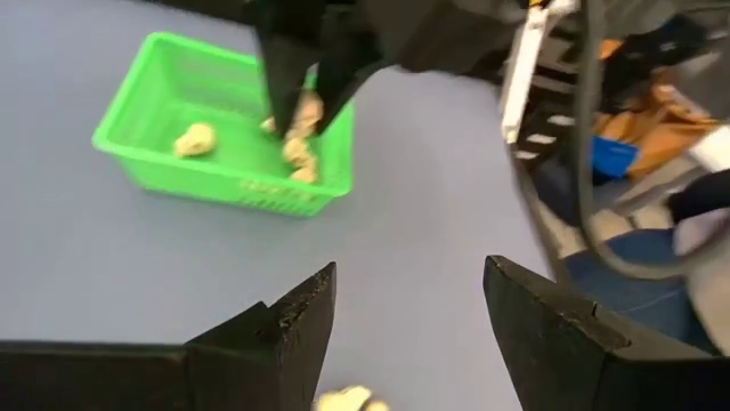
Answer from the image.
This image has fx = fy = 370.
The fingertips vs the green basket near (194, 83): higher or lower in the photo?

The fingertips are lower in the photo.

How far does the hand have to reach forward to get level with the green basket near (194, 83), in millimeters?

It's 215 millimeters.

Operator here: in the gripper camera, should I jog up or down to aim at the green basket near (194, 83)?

Looks like up.

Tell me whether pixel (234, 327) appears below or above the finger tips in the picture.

Pixel (234, 327) appears below the finger tips in the picture.

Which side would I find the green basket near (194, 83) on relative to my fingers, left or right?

Left.

